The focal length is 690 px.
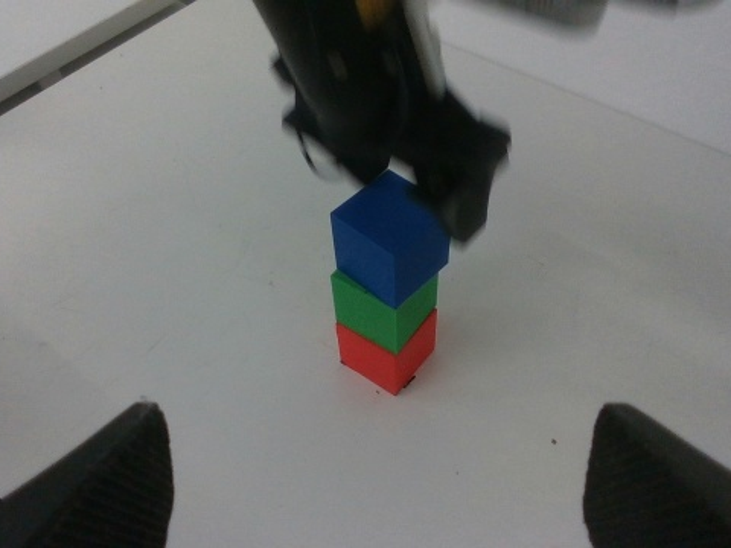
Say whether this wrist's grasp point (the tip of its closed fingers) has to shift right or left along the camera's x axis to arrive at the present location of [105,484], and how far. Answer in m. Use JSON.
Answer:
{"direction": "left", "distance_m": 0.037}

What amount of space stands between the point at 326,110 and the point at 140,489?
0.215m

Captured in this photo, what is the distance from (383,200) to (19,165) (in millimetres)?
437

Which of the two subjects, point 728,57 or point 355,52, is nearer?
point 355,52

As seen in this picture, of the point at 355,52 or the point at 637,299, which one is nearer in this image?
the point at 355,52

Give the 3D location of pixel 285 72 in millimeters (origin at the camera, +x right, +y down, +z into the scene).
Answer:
(-41, -103, 349)

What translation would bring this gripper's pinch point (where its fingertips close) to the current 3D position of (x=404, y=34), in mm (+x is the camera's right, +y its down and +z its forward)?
(13, -128, 159)

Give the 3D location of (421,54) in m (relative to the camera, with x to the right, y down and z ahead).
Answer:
(0.023, -0.092, 0.289)

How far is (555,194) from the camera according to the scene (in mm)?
602

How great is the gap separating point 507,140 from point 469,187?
1.06 inches

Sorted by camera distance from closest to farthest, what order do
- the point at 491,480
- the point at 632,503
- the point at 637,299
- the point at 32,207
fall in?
the point at 632,503 < the point at 491,480 < the point at 637,299 < the point at 32,207

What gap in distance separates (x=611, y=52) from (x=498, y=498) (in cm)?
41.3

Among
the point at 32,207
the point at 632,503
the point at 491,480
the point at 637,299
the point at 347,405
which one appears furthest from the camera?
the point at 32,207

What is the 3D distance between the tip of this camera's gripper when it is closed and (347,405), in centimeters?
37.2

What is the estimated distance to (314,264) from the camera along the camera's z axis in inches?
22.15

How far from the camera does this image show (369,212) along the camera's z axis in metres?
0.388

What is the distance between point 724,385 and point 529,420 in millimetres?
139

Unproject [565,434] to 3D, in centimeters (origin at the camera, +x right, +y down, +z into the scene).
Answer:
(13.3, 10.7, 46.5)

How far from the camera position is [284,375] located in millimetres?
502

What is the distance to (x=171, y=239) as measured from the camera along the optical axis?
0.587 meters

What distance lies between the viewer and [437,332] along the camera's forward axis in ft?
1.698

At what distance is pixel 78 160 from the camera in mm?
654

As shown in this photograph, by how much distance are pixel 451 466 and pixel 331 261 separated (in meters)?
0.195

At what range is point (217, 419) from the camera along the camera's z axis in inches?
19.02

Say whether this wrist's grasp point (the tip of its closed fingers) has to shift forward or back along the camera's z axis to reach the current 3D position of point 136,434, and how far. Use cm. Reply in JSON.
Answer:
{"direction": "back", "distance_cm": 1.8}

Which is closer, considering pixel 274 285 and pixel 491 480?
pixel 491 480

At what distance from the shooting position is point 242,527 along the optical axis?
437mm
